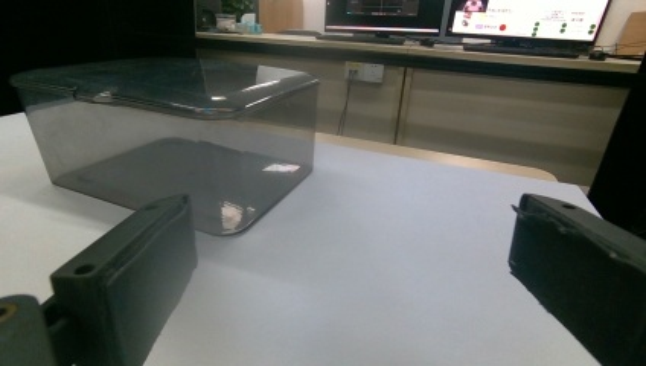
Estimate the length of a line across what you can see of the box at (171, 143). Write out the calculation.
True span ≈ 25.9 cm
Opposite edges: (33, 133), (312, 155)
Span in the image = √((312 - 33)² + (155 - 133)²) = 280 px
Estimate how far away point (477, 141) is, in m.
1.457
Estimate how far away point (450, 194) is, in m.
0.343
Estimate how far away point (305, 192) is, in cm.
33.2
